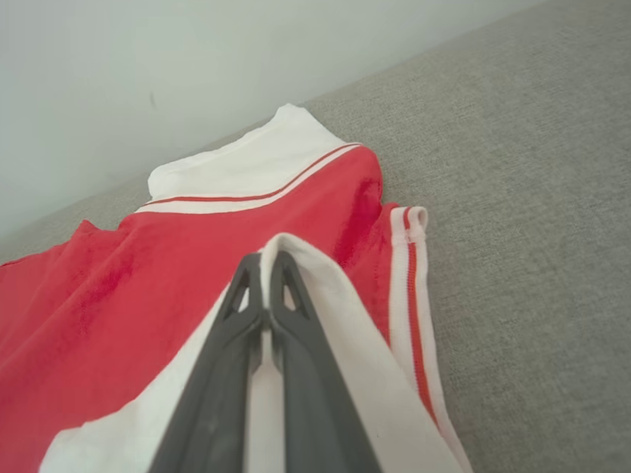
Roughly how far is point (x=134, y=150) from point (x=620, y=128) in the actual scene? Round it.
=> The vector from point (x=134, y=150) to point (x=620, y=128) has a length of 47 centimeters.
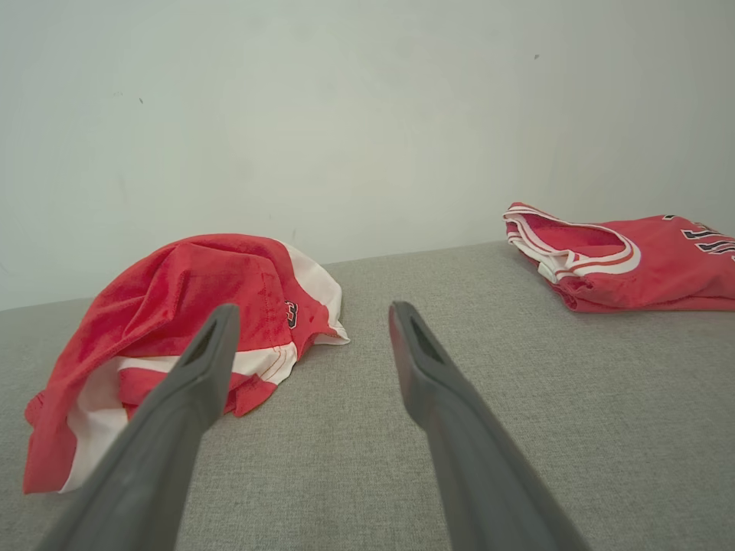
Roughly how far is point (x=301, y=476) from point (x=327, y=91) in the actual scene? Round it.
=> The vector from point (x=301, y=476) to point (x=327, y=91) has a length of 53 centimeters.
